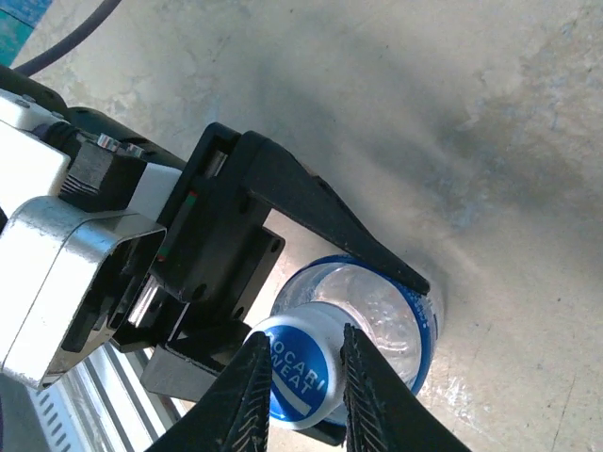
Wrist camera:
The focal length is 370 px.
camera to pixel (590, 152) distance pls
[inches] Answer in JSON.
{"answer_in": 8.3}
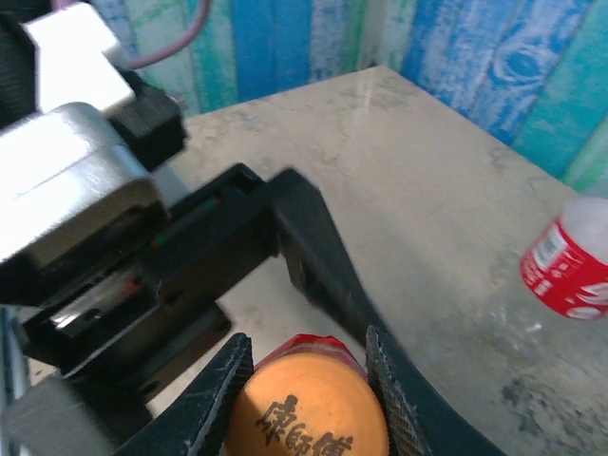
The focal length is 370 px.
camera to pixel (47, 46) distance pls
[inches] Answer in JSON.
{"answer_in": 3.5}
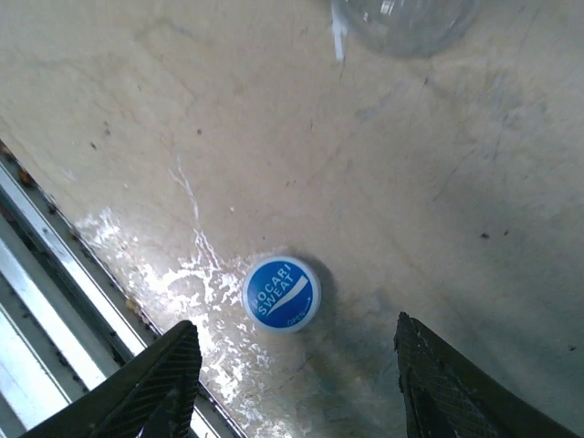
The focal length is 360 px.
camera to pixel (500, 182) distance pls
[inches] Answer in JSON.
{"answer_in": 5.8}
